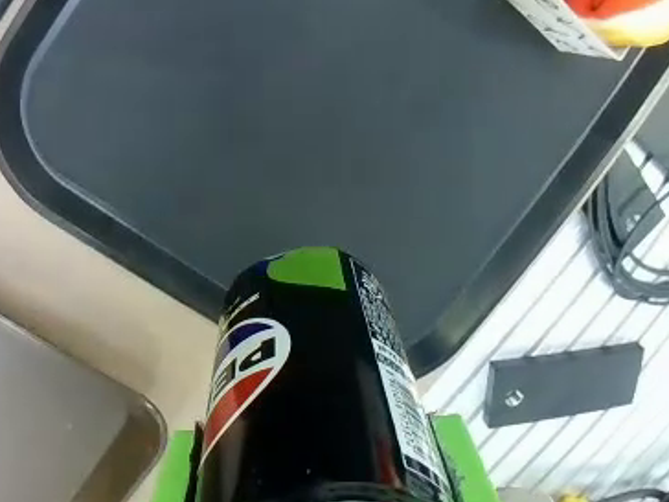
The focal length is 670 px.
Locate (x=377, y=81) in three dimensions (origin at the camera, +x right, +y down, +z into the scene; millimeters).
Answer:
(20, -77, 297)

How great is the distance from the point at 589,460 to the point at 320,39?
51.3 cm

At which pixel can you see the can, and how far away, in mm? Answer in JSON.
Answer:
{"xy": [322, 412], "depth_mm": 117}

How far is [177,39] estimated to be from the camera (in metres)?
0.274

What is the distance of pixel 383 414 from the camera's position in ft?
0.390

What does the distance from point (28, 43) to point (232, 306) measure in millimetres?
176

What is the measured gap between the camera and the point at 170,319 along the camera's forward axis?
32.0 cm

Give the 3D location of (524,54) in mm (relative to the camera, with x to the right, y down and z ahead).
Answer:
(93, -94, 304)

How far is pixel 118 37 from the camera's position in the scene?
0.268m

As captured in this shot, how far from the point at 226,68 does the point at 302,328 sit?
0.173 meters

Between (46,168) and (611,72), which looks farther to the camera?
(611,72)

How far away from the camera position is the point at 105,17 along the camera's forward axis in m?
0.264

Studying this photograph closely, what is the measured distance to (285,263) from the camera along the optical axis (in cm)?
17.5

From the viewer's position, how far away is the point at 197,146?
0.292 metres

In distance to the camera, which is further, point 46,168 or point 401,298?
point 401,298

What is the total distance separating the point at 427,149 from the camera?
31.3cm

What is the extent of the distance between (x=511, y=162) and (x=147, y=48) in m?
0.182
